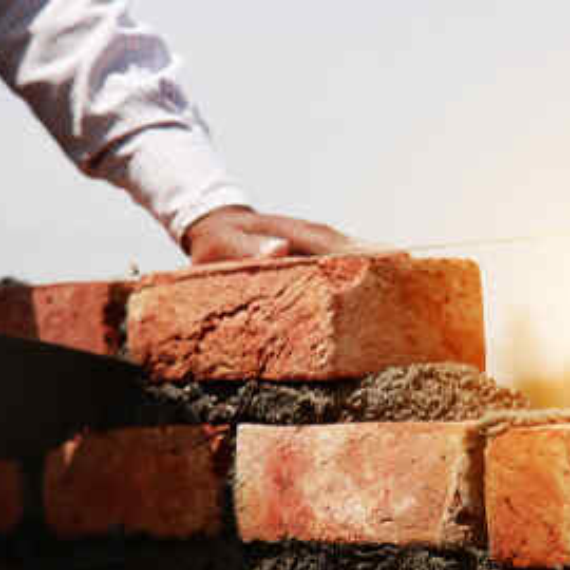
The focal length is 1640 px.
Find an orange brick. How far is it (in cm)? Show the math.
Position in the image: (305, 319)
Endpoints: (127, 328), (478, 307)
Size in pixels = √((478 - 127)² + (328 - 307)²) = 352 px
Actual size ≈ 20.0 cm
Distance = focal length × actual size / size in pixels = 1640 × 20.0 / 352 = 93.2 cm
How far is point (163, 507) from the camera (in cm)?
98.7
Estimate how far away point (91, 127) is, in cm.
103.3
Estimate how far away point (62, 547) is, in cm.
104.1
